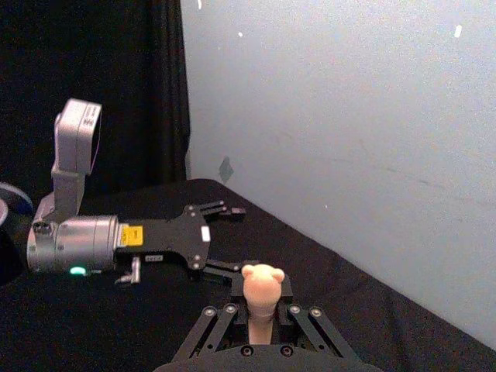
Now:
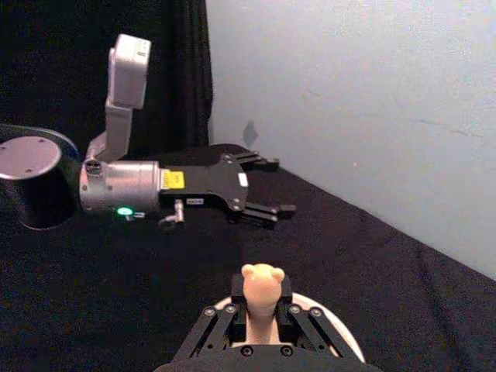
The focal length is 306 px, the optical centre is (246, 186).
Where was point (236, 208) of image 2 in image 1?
[196, 266]
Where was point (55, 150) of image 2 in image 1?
[2, 208]
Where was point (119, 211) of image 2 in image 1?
[71, 270]
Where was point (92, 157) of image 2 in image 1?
[40, 218]
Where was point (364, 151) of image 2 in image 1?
[336, 195]
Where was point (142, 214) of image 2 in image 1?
[99, 271]
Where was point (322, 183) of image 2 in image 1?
[297, 223]
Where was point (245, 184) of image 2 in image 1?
[207, 238]
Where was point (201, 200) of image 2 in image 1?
[161, 257]
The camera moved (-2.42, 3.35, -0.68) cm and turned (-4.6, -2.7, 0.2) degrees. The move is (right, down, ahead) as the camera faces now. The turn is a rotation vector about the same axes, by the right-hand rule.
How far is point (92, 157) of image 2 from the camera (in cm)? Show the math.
In image 1: (40, 218)
Lens distortion: small
With the camera's turn undone = (40, 218) rotated by (4.6, 2.7, -0.2) degrees = (61, 193)
Disparity in y = 193 - 157 = 36 px
Pixels from centre = 193 - 186 = 7 px
Depth = (focal length * move down - pixels from centre * move ahead) / disparity = (306 * 3.35 - 7 * (-0.68)) / 36 = (1025.1 - (-4.76)) / 36 = 1029.86 / 36 = 28.6 cm
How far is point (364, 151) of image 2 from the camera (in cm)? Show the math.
In image 1: (336, 195)
Lens distortion: small
With the camera's turn undone = (336, 195) rotated by (4.6, 2.7, -0.2) degrees = (352, 170)
Disparity in y = 170 - 151 = 19 px
Pixels from centre = 170 - 186 = -16 px
Depth = (focal length * move down - pixels from centre * move ahead) / disparity = (306 * 3.35 - (-16) * (-0.68)) / 19 = (1025.1 - 10.88) / 19 = 1014.22 / 19 = 53.4 cm
